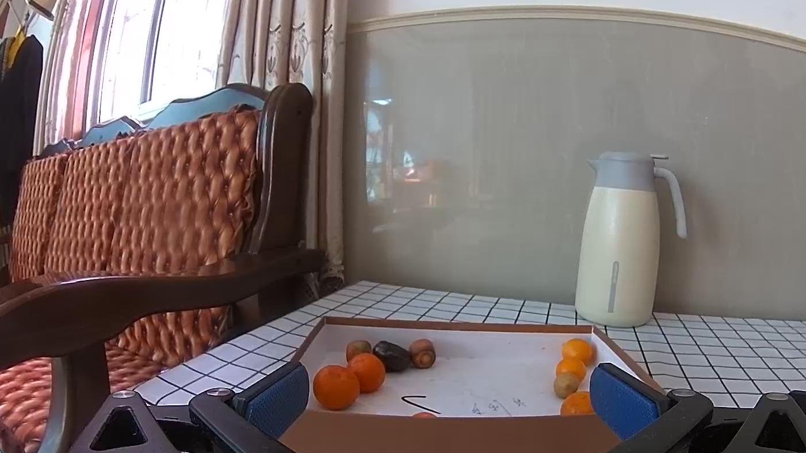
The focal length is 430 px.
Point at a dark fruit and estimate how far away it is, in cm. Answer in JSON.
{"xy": [394, 357], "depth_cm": 45.3}
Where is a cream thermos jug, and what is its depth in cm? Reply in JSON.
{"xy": [618, 256], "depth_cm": 62.6}
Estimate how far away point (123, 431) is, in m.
0.071
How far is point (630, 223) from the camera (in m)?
0.620
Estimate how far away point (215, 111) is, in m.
0.824
